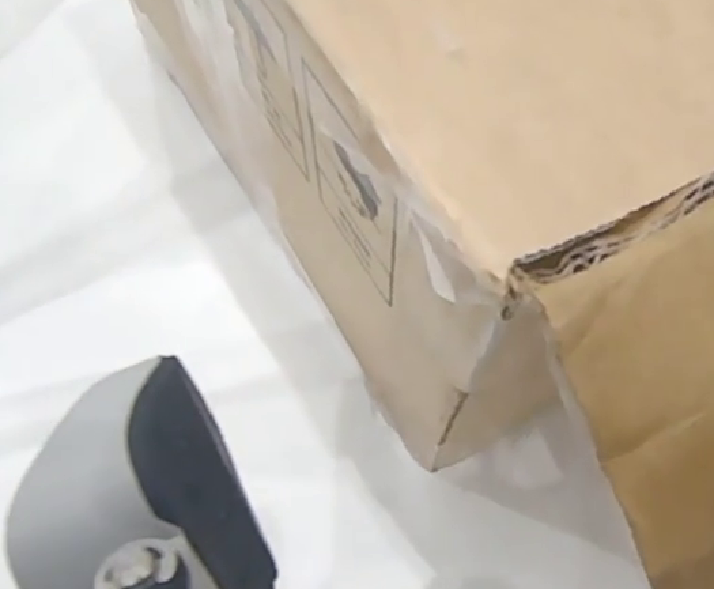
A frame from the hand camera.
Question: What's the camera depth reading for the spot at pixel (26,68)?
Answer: about 322 mm

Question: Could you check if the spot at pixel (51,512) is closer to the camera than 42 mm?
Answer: nope

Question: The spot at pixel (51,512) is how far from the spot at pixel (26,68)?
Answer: about 280 mm

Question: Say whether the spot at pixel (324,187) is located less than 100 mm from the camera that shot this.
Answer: nope

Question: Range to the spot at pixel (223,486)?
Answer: about 112 mm

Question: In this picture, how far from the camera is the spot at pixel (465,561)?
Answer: about 228 mm

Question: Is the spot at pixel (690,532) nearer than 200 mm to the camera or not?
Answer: yep

